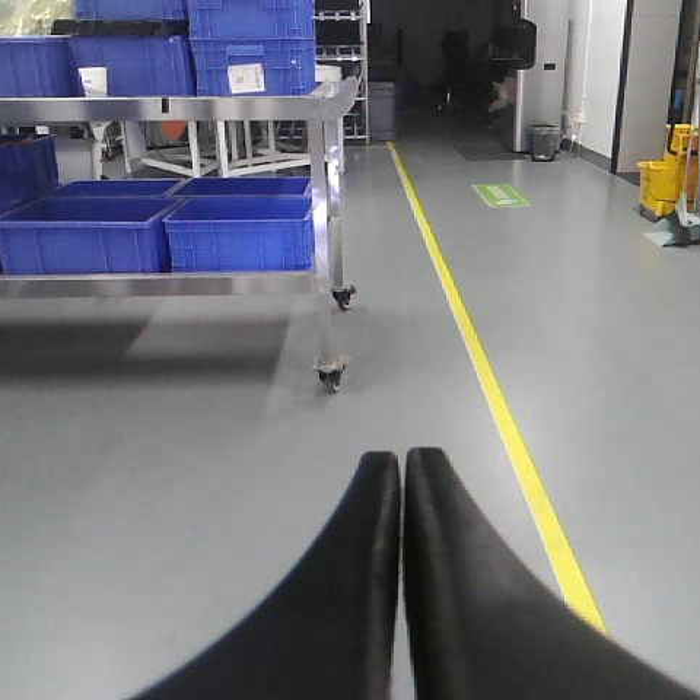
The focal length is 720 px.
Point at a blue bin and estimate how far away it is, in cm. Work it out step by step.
Location: (219, 234)
Opposite edges: (168, 234), (312, 234)
Span in pixels = 312 − 168 = 144 px
Actual span ≈ 36.4 cm
Depth = focal length × actual span / span in pixels = 720 × 36.4 / 144 = 182.0 cm
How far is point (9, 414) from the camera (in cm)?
197.1
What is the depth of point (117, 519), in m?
1.55
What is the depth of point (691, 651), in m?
1.22
